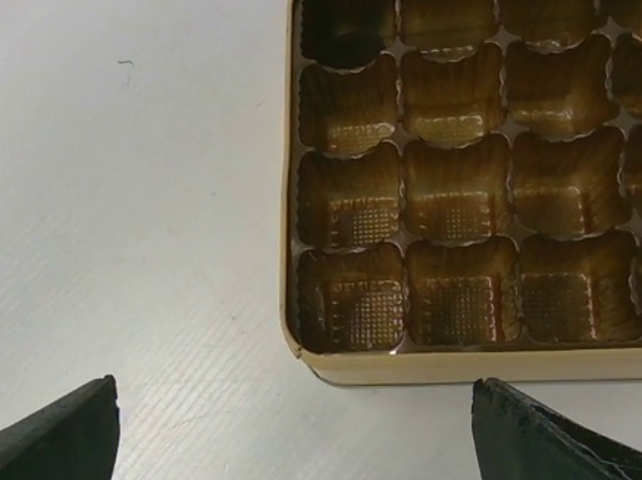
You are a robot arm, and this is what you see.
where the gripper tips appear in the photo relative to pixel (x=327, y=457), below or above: above
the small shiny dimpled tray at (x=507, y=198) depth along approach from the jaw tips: 114 mm
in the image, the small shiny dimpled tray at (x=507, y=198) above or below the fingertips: above
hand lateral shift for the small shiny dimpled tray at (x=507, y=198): 84 mm to the right
